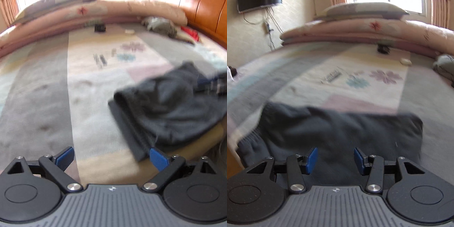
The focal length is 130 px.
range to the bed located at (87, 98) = 30.6 cm
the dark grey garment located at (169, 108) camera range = 25.3 cm
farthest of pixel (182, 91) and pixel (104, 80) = pixel (104, 80)
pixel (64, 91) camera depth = 32.4 cm
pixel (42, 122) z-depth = 26.7 cm
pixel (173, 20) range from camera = 78.1 cm
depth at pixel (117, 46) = 50.6 cm
